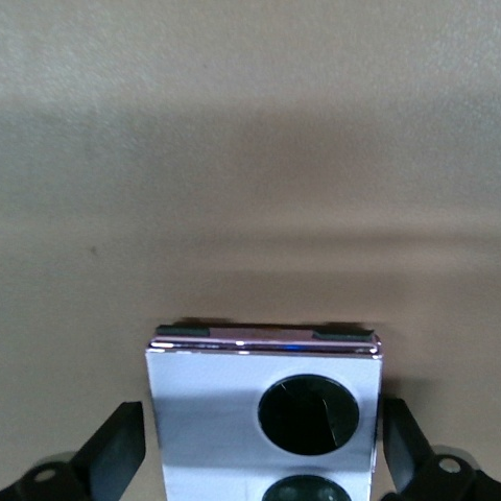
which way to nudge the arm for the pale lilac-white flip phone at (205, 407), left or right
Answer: The answer is left.
